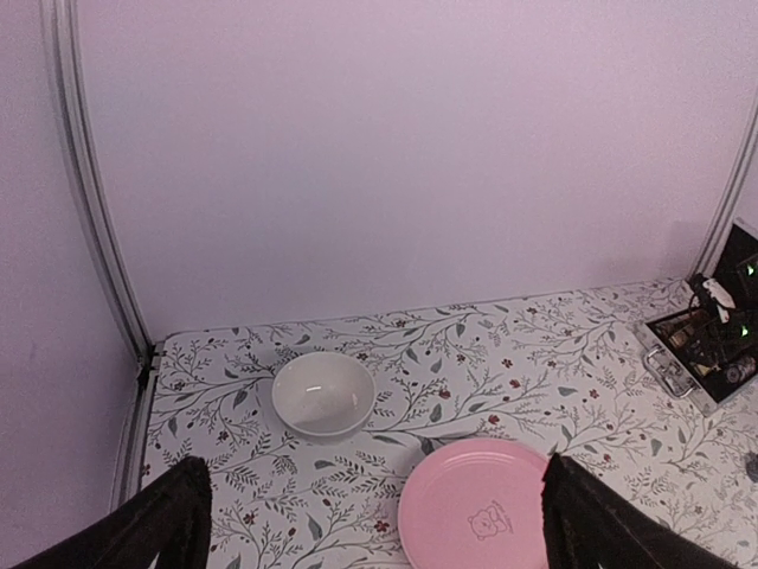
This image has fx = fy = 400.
Is the white bowl located at (x=325, y=391) on the gripper's right or left side? Tell me briefly.
Answer:
From the hand's current position, the white bowl located at (x=325, y=391) is to the left.
Would the white bowl located at (x=325, y=391) remain out ahead of the end effector after it moves 50cm forward? True or false?
Answer:
False.
